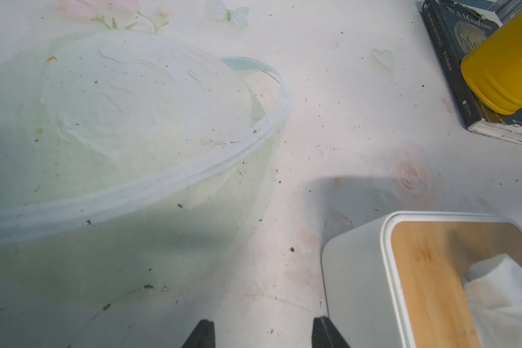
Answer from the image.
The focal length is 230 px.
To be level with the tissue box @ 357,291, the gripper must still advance 29 millimeters.
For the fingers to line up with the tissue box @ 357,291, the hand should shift 52 millimeters right.
